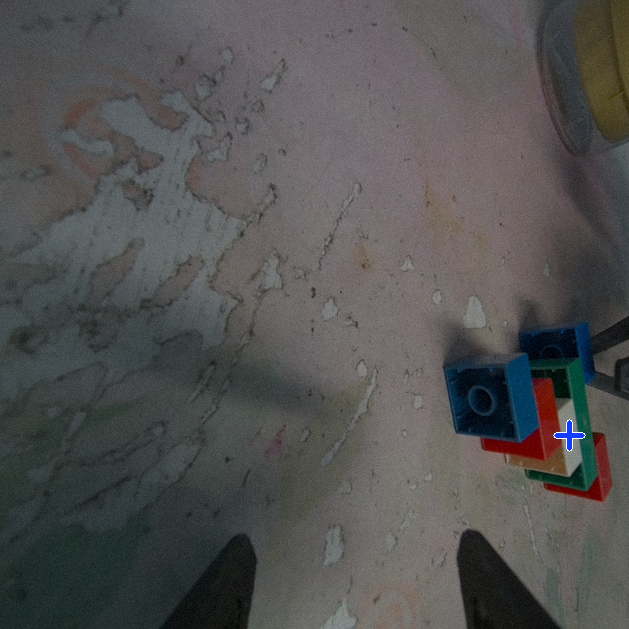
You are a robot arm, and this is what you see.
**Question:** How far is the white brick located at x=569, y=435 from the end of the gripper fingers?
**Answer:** Roughly 129 millimeters

